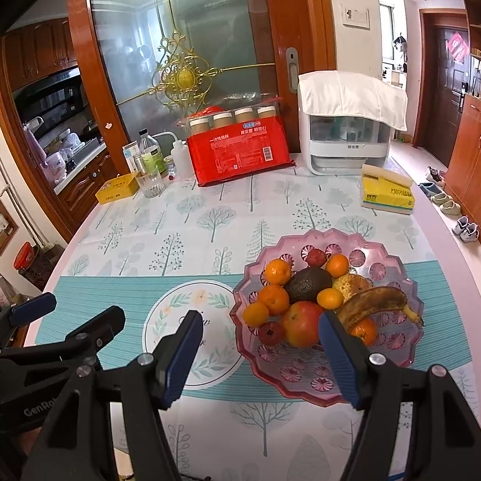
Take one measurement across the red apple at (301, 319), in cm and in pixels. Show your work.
Real size ≈ 6.5 cm
Edge pixels: (296, 347), (305, 300)
Apparent size = √((305 - 296)² + (347 - 300)²) = 48 px
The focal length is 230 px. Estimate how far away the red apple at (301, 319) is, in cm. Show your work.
Depth = focal length · real size / apparent size = 230 · 6.5 / 48 = 31.1 cm
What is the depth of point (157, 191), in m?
0.660
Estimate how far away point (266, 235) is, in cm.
48.1
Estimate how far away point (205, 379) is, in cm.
30.1
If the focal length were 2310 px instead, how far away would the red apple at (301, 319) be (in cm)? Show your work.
Depth = focal length · real size / apparent size = 2310 · 6.5 / 48 = 312.8 cm
